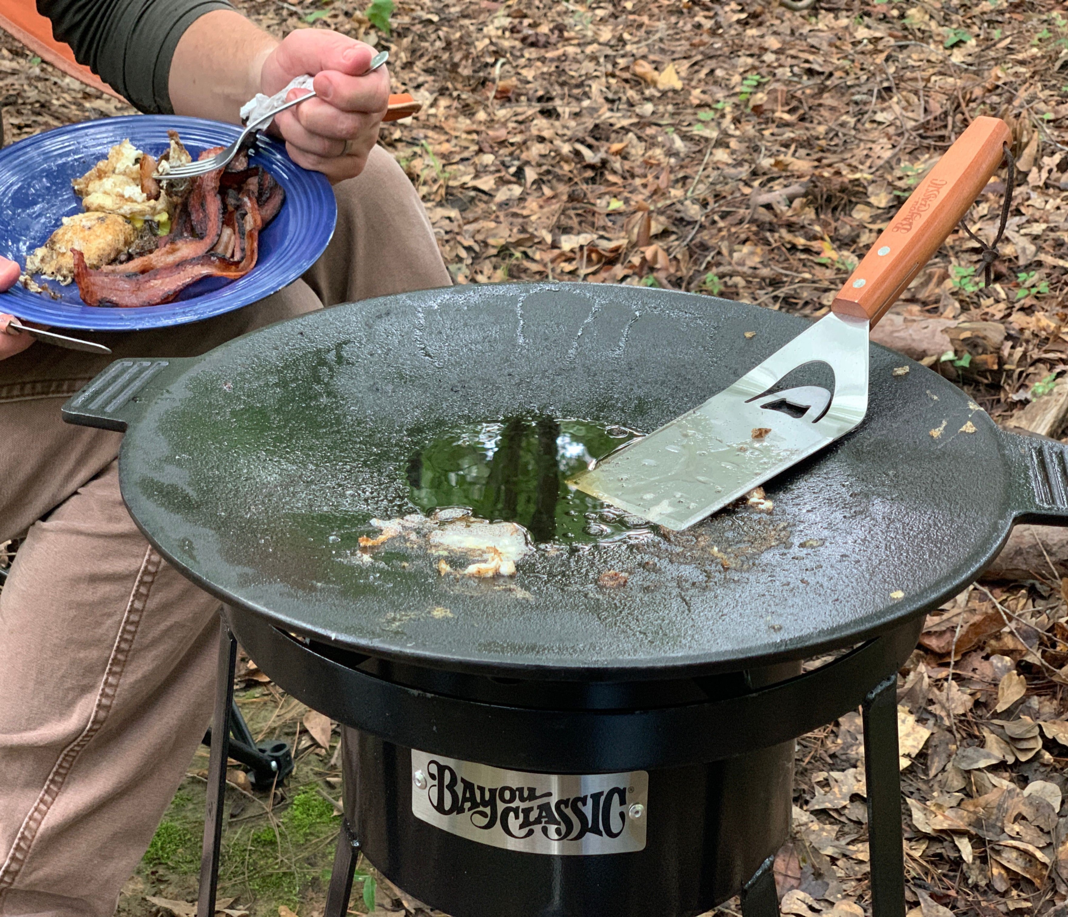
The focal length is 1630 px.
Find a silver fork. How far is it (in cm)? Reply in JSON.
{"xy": [249, 128], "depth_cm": 119.3}
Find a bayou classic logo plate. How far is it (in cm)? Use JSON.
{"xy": [531, 806], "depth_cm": 91.5}
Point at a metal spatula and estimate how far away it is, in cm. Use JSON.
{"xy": [801, 412], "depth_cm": 98.4}
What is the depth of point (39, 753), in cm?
109.5
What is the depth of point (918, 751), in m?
1.381
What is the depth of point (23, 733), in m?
1.092
